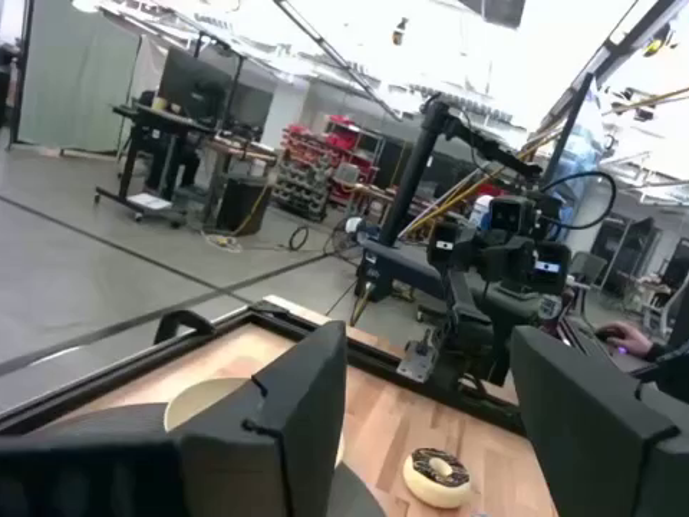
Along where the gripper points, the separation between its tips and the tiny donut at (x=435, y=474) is twenty-eight centimetres.
